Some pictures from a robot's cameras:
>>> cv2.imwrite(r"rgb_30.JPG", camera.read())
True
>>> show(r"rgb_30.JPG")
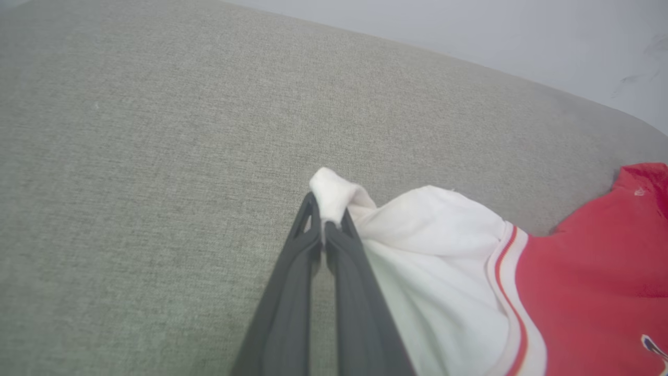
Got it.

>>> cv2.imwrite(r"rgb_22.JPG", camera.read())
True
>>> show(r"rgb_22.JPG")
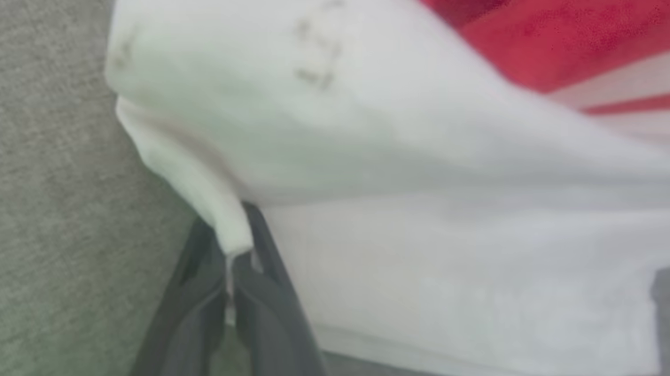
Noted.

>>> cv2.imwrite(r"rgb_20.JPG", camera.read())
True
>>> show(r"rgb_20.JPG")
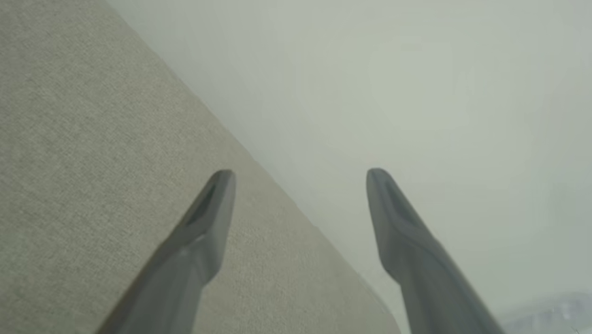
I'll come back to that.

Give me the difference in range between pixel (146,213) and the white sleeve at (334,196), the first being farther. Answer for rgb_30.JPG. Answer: Approx. 5 centimetres.
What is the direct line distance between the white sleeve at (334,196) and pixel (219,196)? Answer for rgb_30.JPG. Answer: Approx. 10 centimetres.
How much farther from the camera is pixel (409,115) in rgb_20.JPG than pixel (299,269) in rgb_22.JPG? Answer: 55 centimetres.
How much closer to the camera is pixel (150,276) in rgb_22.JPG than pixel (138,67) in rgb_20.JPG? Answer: 26 centimetres.
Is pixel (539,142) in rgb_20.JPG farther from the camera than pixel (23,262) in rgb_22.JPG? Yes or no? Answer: Yes.
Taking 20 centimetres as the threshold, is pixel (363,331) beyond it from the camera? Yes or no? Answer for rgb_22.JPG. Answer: No.
